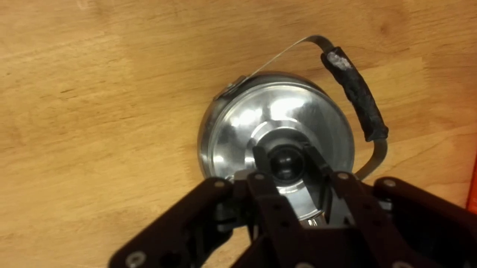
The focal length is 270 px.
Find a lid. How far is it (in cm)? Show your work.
Pixel: (278, 112)
Edges: (201, 129), (346, 120)
Span in pixels = √((346 - 201)² + (129 - 120)²) = 145 px
Physical span ≈ 9.6 cm
Depth = focal length × physical span / span in pixels = 270 × 9.6 / 145 = 17.9 cm
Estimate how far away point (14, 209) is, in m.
0.250
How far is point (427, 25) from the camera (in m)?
0.253
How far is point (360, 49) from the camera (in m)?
0.252
